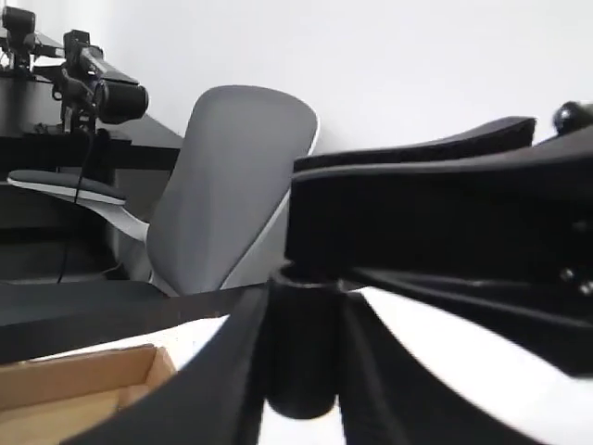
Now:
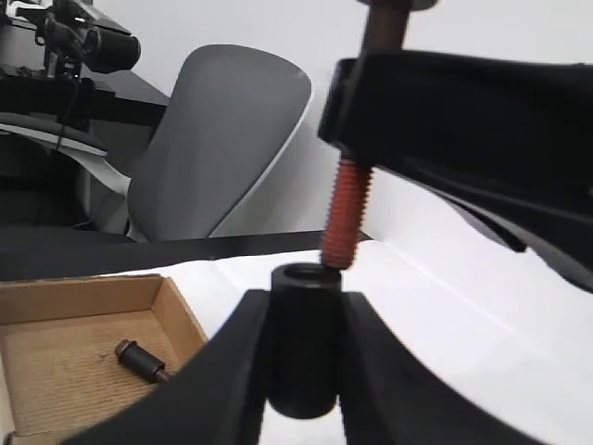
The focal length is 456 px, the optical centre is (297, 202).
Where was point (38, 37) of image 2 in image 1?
[55, 92]
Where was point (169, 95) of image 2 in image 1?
[182, 137]
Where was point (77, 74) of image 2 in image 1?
[92, 126]
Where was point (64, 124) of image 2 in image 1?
[81, 177]
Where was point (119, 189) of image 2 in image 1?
[139, 236]
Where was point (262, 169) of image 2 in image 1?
[272, 211]
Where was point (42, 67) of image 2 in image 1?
[59, 121]
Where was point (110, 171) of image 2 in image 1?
[129, 219]
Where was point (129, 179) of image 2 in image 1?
[147, 225]
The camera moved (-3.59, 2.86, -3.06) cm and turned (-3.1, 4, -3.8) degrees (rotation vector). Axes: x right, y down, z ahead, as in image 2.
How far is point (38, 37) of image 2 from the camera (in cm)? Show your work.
Match in image 1: (55, 92)
Lens distortion: small
With the camera's turn undone = (55, 92) rotated by (3.1, -4, 3.8) degrees = (17, 43)
Disparity in x = 17 - 38 = -21 px
Pixels from centre = 17 - 297 = -280 px
Depth = (focal length * move right - pixels from centre * move ahead) / disparity = (456 * (-3.59) - (-280) * (-3.06)) / (-21) = (-1637.04 - 856.8) / (-21) = -2493.84 / (-21) = 118.8 cm
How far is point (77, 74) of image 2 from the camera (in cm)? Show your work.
Match in image 1: (92, 126)
Lens distortion: small
With the camera's turn undone = (92, 126) rotated by (3.1, -4, 3.8) degrees = (56, 82)
Disparity in x = 56 - 77 = -21 px
Pixels from centre = 56 - 297 = -241 px
Depth = (focal length * move right - pixels from centre * move ahead) / disparity = (456 * (-3.59) - (-241) * (-3.06)) / (-21) = (-1637.04 - 737.46) / (-21) = -2374.5 / (-21) = 113.1 cm
